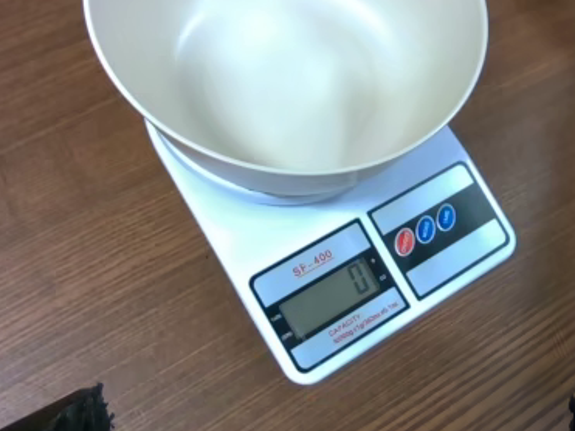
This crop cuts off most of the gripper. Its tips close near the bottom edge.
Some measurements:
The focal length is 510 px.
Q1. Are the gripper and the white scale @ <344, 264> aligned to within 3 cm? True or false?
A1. False.

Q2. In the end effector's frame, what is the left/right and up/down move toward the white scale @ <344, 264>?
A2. 0.5 cm left, then 5.5 cm down.

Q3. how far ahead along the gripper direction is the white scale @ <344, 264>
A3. 16.2 cm.

